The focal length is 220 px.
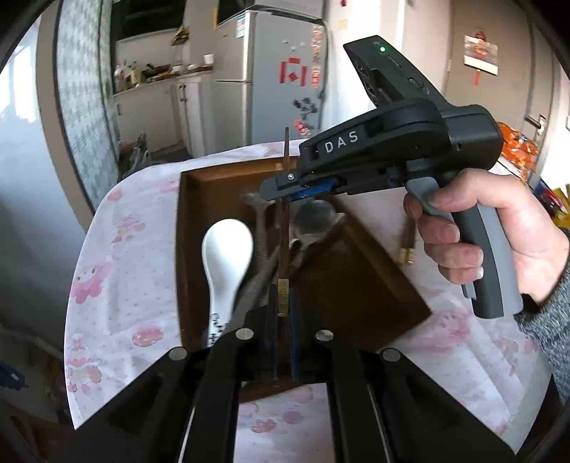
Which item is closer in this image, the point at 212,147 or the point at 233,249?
the point at 233,249

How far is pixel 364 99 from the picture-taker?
74.5 cm

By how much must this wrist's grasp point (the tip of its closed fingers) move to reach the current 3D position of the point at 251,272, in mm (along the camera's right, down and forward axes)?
(-24, -6, 39)

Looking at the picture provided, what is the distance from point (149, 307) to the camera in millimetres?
155

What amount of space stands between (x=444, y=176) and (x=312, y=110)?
96.4 centimetres

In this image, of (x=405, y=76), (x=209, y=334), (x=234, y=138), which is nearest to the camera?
(x=405, y=76)

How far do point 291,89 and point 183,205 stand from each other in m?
0.808

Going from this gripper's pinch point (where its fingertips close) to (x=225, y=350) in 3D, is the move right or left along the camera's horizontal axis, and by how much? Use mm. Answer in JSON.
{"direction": "left", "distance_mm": 20}

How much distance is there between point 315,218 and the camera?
209mm

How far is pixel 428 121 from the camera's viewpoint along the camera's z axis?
6.8 centimetres

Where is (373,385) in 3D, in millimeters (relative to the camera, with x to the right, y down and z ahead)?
(34, 56, 62)

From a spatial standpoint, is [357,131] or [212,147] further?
[212,147]

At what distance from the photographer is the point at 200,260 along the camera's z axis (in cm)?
18.6

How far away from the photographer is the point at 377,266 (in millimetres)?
186

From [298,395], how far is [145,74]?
232.5cm

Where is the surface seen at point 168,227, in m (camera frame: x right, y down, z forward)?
(-0.133, -0.010, 0.229)

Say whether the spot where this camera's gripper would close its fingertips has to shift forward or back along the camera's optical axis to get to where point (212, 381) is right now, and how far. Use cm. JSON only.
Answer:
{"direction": "back", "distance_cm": 7.7}

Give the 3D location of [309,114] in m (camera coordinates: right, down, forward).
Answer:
(0.123, -0.559, 0.900)

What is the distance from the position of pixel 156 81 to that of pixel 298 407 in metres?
2.124

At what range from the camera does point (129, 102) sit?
123.5 cm

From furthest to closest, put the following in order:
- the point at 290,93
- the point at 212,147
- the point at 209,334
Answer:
1. the point at 212,147
2. the point at 290,93
3. the point at 209,334

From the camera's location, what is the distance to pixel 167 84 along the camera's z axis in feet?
4.420

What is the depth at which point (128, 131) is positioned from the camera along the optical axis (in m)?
1.384

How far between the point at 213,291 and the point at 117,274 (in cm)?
12.2

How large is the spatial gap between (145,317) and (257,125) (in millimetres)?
839

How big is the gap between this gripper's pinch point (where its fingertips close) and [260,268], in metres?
0.045
